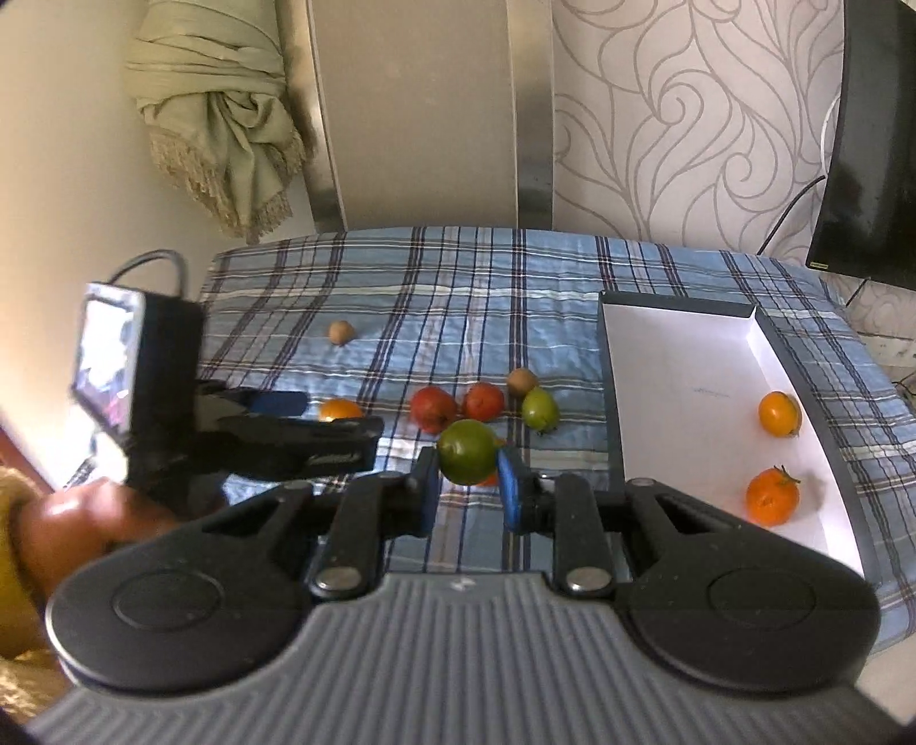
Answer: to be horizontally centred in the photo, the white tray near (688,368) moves left.
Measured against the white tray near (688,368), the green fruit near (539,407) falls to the left in the image.
